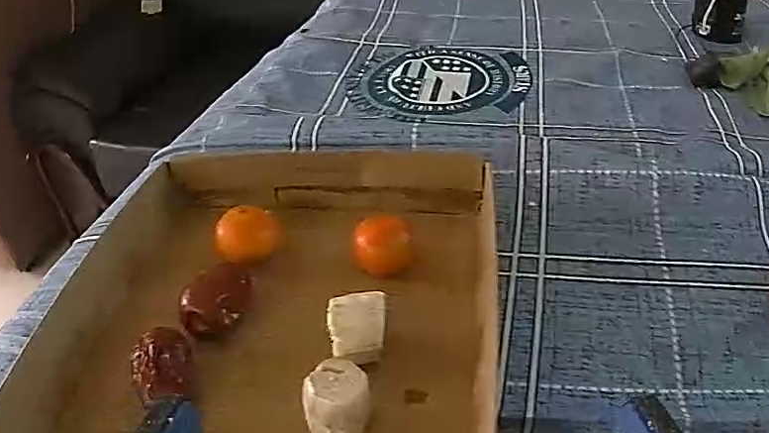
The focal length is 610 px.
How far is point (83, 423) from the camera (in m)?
0.25
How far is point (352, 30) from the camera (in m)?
0.59
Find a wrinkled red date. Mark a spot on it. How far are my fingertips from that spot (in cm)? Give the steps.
Where the fingertips would meet: at (408, 394), depth ≈ 13.1 cm
Wrinkled red date: at (217, 296), depth ≈ 28.0 cm
Forward = object depth - fingertip depth = 28.0 - 13.1 = 14.9 cm
Right of the fingertips ≈ -9.1 cm
Down from the fingertips ≈ -0.6 cm
Straight-line distance = sqrt(forward^2 + right^2 + down^2) = sqrt(14.9^2 + (-9.1)^2 + (-0.6)^2) = 17.5 cm
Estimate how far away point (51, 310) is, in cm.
26.2
